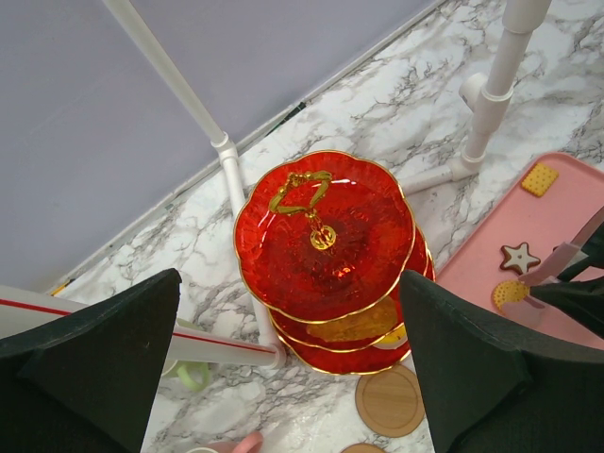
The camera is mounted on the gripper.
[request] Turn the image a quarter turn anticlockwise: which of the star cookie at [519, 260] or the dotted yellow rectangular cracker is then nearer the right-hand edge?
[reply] the star cookie
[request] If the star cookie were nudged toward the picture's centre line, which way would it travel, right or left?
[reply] left
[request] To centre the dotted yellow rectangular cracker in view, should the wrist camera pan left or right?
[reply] right
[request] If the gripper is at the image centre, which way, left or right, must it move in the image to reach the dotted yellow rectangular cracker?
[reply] right
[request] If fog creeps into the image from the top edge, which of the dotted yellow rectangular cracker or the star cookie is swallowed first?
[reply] the dotted yellow rectangular cracker
